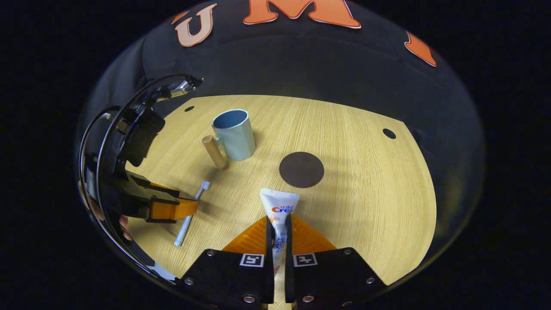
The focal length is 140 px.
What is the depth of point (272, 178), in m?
0.23
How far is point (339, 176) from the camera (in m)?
0.23
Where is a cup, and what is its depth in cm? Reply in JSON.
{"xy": [235, 133], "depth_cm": 21.3}
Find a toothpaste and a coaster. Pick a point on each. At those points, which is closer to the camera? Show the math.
Toothpaste: pixel (280, 211), depth: about 13.1 cm
Coaster: pixel (301, 168), depth: about 24.3 cm
Depths: 13.1 < 24.3
Closer to the camera: toothpaste
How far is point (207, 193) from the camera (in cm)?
21.7
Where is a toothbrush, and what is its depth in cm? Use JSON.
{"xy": [183, 232], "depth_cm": 16.2}
